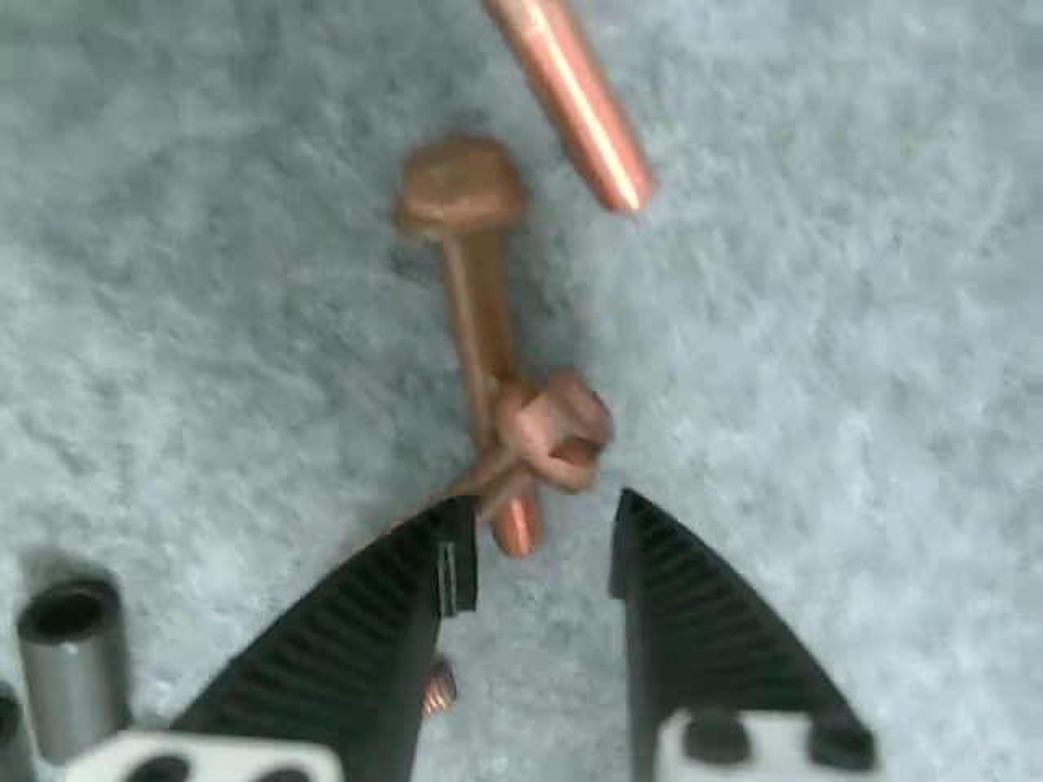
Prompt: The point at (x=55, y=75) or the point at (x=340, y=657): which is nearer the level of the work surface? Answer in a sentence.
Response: The point at (x=55, y=75) is lower.

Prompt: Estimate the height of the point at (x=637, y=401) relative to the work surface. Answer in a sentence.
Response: Its height is 0.000 metres.

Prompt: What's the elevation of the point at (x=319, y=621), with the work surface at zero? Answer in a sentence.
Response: It's 0.046 metres up.

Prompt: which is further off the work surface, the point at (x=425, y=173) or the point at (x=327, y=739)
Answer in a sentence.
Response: The point at (x=327, y=739) is higher.

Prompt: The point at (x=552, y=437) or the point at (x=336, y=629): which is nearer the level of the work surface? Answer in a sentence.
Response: The point at (x=552, y=437) is lower.

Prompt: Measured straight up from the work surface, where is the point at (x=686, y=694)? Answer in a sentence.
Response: It's 0.059 metres up.

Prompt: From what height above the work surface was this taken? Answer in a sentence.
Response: The camera is at 0.118 metres.

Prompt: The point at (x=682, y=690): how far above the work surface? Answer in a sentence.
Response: It's 0.058 metres up.

